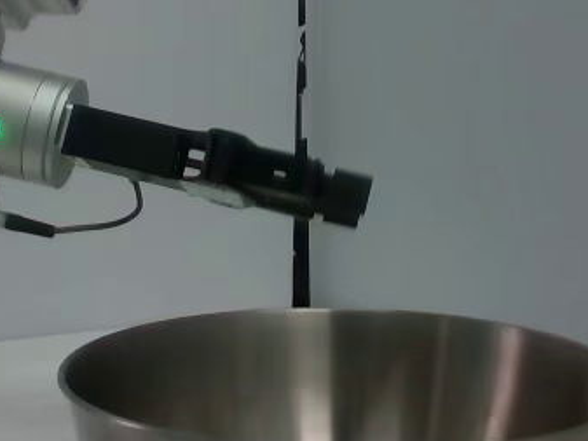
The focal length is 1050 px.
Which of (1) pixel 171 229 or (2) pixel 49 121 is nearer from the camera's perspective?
(2) pixel 49 121

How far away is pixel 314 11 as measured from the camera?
3.256ft

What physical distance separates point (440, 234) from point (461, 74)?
0.13 meters

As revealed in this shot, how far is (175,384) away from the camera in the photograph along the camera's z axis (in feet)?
1.63

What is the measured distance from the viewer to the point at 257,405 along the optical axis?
524mm

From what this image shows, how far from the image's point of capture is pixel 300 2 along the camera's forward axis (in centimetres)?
99.2

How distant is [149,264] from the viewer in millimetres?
949

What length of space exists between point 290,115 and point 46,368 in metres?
0.35

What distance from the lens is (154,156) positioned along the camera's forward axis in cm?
52.0

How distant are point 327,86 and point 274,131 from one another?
0.07 metres

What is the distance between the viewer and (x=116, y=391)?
461 mm

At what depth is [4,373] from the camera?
775mm

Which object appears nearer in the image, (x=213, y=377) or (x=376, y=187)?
(x=213, y=377)

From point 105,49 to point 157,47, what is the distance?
49 mm

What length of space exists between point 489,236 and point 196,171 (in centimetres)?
35.7

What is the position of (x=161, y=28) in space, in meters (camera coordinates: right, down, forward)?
(-0.116, -0.169, 0.918)

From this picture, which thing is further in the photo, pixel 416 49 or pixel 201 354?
pixel 416 49

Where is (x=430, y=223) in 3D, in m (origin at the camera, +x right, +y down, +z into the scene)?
(0.112, 0.003, 0.876)

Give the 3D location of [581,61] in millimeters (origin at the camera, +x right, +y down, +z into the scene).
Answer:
(192, -107, 720)

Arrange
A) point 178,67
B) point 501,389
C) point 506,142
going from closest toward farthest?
point 501,389 → point 506,142 → point 178,67

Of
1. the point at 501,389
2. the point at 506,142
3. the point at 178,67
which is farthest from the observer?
the point at 178,67

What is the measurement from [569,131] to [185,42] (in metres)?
0.36

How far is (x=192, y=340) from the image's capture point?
1.676ft
